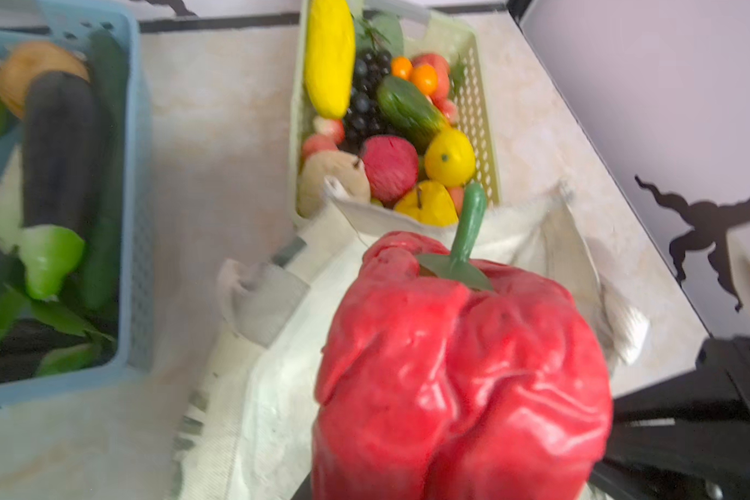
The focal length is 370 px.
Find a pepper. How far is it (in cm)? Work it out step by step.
Location: (457, 419)
Edges: (315, 390), (585, 482)
Apparent span = √((585 - 315)² + (482 - 390)²) = 285 px
Real span ≈ 5.0 cm
Distance from the camera = focal length × real span / apparent span = 370 × 5.0 / 285 = 6.5 cm
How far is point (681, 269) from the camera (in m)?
0.617
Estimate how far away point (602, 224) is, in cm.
54.5
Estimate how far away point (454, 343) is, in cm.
6.5
